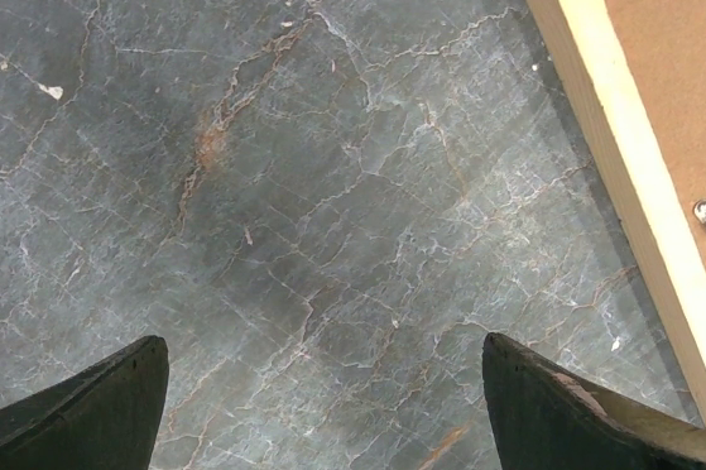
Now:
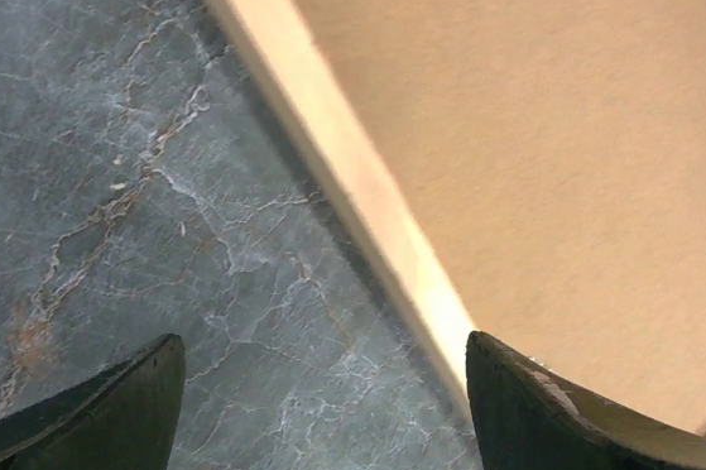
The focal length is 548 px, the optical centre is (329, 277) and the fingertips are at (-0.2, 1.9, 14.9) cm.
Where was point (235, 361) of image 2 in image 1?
[364, 190]
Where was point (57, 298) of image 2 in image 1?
[232, 113]
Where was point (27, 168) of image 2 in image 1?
[222, 3]
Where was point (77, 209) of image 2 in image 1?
[255, 40]
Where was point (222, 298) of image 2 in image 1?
[359, 132]
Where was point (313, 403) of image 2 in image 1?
[426, 242]
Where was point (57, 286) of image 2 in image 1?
[234, 102]
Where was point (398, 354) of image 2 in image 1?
[507, 210]
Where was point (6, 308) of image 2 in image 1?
[196, 115]
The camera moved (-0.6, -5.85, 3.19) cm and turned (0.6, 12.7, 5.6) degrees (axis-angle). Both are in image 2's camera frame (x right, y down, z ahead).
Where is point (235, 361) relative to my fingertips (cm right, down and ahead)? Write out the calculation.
Match in image 1: (364, 190)
Lens distortion: small
Corrected for the turn = (364, 190) rotated by (-0.6, -12.7, -5.6) degrees = (233, 198)
Shift in y = 198 − 361 = -163 px
Pixels from centre = 198 − 277 = -79 px
Depth = (focal length × move down − pixels from centre × move ahead) ÷ shift = (548 × (-5.85) − (-79) × 3.19) ÷ (-163) = (-3205.8 − (-252.01)) ÷ (-163) = -2953.79 ÷ (-163) = 18.1 cm
Right of the camera = (x − centre x) × depth ÷ focal length = (235 − 329) × 18.1 ÷ 548 = -3.1 cm
Down from the camera = (y − centre y) × depth ÷ focal length = (361 − 277) × 18.1 ÷ 548 = 2.8 cm
Offset = (right, down, depth) − fingertips = (-3.1, 2.8, 18.1) − (-0.2, 1.9, 14.9) = (-2.9, 0.9, 3.2) cm
Between the fingers? no
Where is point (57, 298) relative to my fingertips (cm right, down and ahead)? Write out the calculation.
Match in image 1: (232, 113)
Lens distortion: small
Corrected for the turn = (232, 113) rotated by (-0.6, -12.7, -5.6) degrees = (83, 125)
Shift in y = 125 − 298 = -173 px
Pixels from centre = 125 − 277 = -152 px
Depth = (focal length × move down − pixels from centre × move ahead) ÷ shift = (548 × (-5.85) − (-152) × 3.19) ÷ (-173) = (-3205.8 − (-484.88)) ÷ (-173) = -2720.92 ÷ (-173) = 15.7 cm
Right of the camera = (x − centre x) × depth ÷ focal length = (57 − 329) × 15.7 ÷ 548 = -7.8 cm
Down from the camera = (y − centre y) × depth ÷ focal length = (298 − 277) × 15.7 ÷ 548 = 0.6 cm
Offset = (right, down, depth) − fingertips = (-7.8, 0.6, 15.7) − (-0.2, 1.9, 14.9) = (-7.6, -1.3, 0.8) cm
Between the fingers? no
